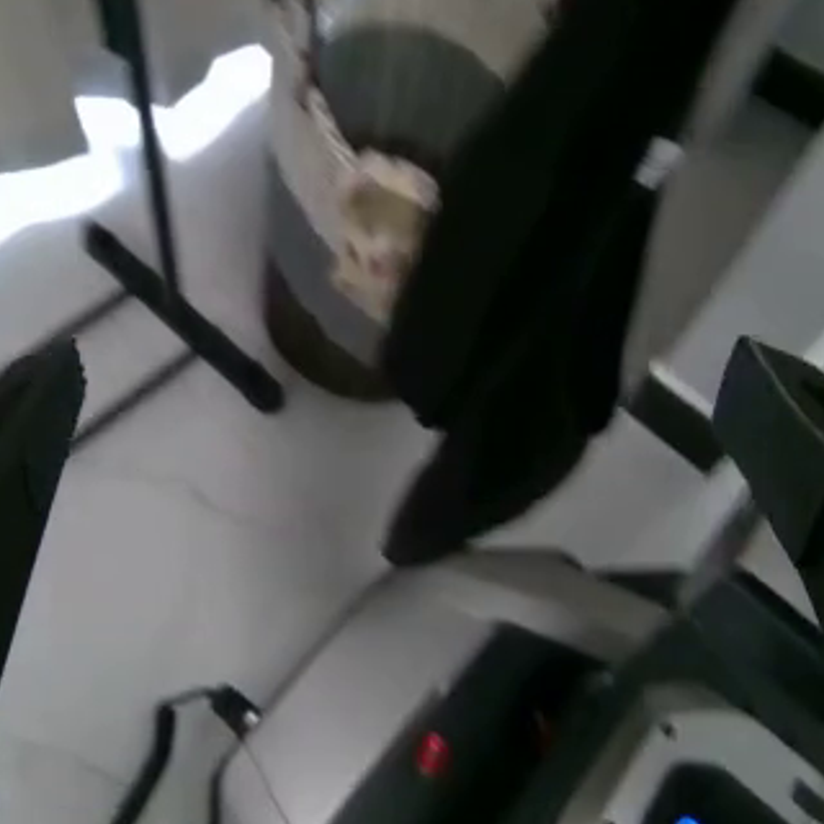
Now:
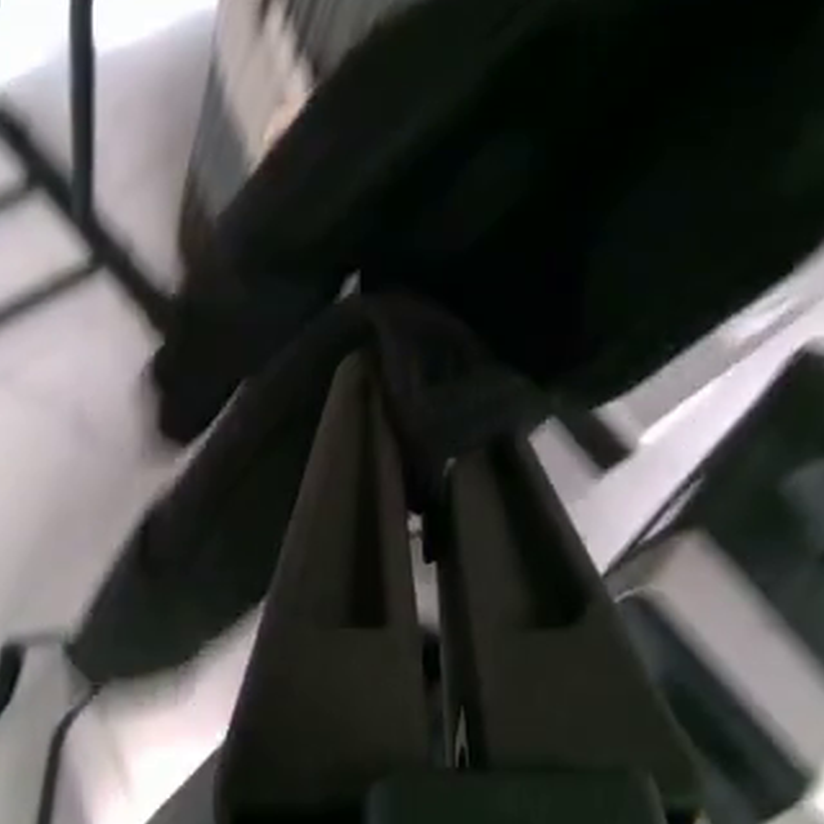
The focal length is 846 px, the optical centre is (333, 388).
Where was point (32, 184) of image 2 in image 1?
[126, 292]
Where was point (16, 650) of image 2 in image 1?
[168, 710]
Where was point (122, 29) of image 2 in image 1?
[186, 145]
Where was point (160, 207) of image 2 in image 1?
[241, 288]
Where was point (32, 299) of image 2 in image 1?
[141, 393]
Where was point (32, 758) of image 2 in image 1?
[196, 804]
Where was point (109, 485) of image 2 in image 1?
[232, 551]
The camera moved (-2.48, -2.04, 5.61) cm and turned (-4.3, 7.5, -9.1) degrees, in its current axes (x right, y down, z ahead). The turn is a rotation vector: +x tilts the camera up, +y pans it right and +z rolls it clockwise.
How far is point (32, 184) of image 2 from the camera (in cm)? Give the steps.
Match in image 1: (126, 292)
Lens distortion: small
With the camera's turn undone = (126, 292) rotated by (4.3, -7.5, 9.1) degrees = (25, 179)
Shift in x = 25 - 32 = -7 px, too small to triangulate
Estimated depth ≈ 107.7 cm
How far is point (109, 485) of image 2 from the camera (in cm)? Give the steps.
Match in image 1: (232, 551)
Lens distortion: small
With the camera's turn undone = (232, 551) rotated by (4.3, -7.5, 9.1) degrees = (99, 462)
Shift in y = 462 - 485 = -23 px
Pixels from centre = 462 - 388 = 74 px
Depth = (focal length * move down - pixels from centre * move ahead) / shift = (846 * (-2.04) - 74 * 5.61) / (-23) = (-1725.84 - 415.14) / (-23) = -2140.98 / (-23) = 93.1 cm
